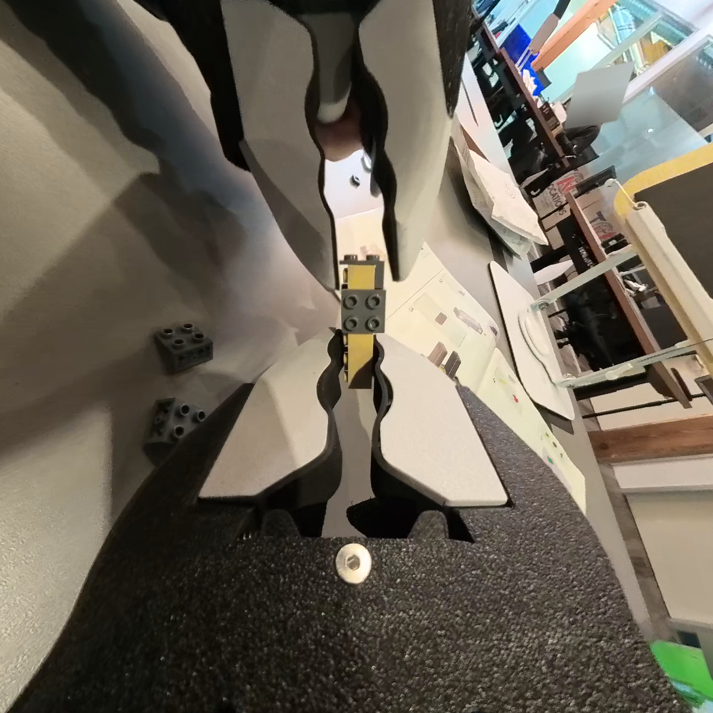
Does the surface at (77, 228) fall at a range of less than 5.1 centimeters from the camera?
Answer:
No.
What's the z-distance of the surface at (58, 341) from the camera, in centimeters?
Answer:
Around 10.2 centimeters.
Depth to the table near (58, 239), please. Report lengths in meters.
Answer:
Around 0.113 meters.
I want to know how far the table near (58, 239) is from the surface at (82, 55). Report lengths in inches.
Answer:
Around 4.4 inches.
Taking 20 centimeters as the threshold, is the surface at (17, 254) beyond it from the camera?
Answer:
No.
